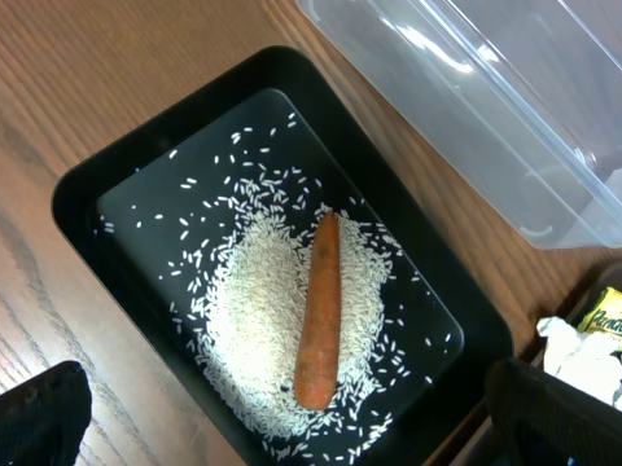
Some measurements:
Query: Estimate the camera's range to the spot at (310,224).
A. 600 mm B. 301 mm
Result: B.
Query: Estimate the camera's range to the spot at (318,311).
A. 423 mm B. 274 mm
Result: B.
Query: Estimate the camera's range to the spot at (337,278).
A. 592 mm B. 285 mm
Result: B.
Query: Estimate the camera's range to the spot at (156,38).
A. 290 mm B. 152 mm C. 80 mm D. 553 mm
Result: A.
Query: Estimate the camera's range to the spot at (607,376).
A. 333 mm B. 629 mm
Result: A.
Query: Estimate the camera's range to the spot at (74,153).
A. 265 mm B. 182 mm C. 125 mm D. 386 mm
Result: A.
